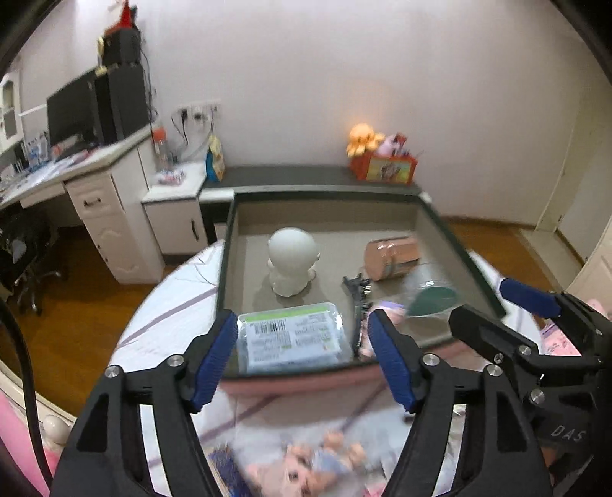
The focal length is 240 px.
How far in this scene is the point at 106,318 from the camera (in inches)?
33.92

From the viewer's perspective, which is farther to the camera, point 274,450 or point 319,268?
point 319,268

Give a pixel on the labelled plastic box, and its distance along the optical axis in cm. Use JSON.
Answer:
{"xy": [292, 336], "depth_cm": 17.3}

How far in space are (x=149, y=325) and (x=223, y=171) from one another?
109.2 cm

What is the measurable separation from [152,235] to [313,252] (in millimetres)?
1095

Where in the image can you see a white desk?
[88, 168]

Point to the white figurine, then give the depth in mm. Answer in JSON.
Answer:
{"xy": [292, 263], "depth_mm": 210}

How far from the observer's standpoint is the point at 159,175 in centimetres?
98.3

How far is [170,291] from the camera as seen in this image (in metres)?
0.233

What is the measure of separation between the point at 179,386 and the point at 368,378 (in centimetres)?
15.4

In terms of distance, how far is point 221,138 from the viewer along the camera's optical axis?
1.096 metres

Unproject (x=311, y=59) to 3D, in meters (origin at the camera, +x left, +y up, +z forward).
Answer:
(-0.055, 0.930, 0.858)

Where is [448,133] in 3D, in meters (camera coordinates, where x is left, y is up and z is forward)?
(-0.944, 0.752, 1.148)

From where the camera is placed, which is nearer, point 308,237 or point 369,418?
point 369,418

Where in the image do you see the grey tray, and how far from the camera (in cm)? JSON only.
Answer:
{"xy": [440, 225], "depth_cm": 27.6}

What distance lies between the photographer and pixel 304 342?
17.0cm

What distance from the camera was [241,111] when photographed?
1.014m

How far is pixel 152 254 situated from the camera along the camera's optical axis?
1003mm

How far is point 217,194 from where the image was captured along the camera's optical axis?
0.971 metres

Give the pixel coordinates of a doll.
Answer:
(301,466)

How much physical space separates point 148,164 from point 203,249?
524 millimetres

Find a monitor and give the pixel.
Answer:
(73, 111)

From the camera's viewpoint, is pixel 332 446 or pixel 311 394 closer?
pixel 332 446
